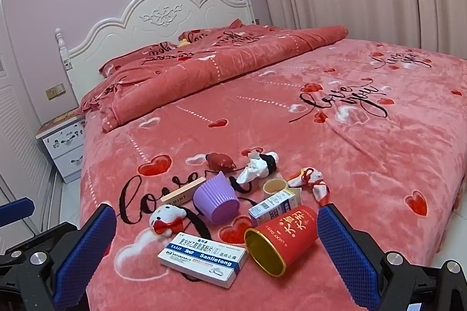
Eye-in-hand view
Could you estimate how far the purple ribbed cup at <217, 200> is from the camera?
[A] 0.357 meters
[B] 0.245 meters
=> [A] 0.357 meters
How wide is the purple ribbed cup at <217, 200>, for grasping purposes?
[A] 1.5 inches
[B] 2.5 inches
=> [B] 2.5 inches
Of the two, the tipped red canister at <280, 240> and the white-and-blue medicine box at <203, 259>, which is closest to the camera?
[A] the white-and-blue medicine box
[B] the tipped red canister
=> [B] the tipped red canister
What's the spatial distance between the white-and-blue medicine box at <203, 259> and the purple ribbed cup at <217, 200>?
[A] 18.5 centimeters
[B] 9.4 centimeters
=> [B] 9.4 centimeters
